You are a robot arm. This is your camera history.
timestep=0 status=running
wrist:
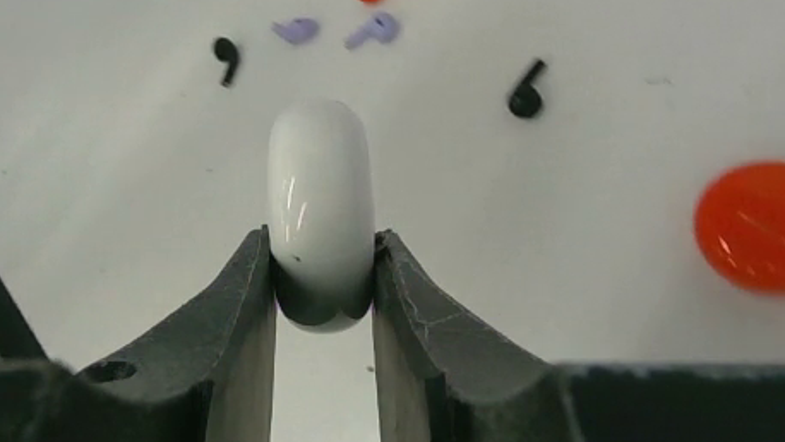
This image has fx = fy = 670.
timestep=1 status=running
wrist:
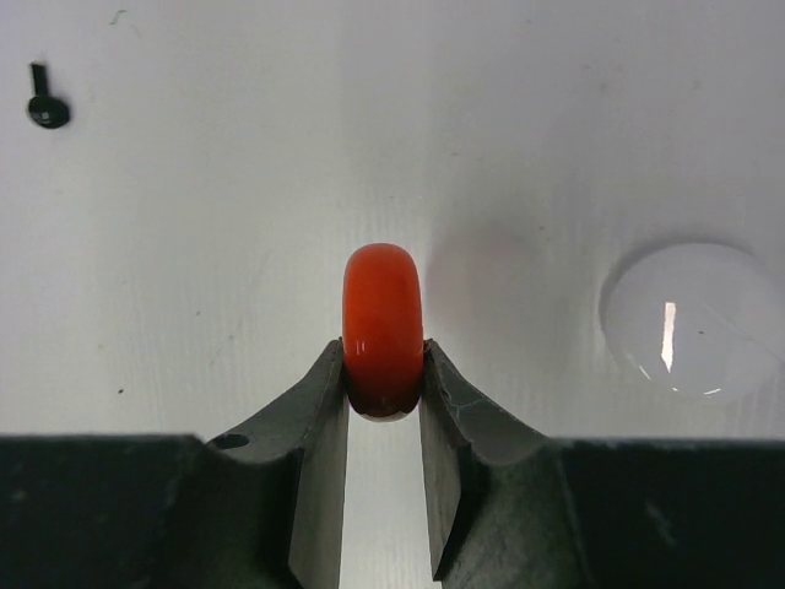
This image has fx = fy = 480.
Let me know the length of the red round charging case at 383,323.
It measures roughly 4.6cm.

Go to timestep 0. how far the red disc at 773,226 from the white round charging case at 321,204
My estimate is 19.0cm.

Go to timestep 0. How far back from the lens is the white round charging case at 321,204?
Approximately 12.5cm.

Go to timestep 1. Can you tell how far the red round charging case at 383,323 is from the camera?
Roughly 11.3cm.

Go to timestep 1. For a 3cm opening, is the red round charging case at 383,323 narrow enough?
Yep.

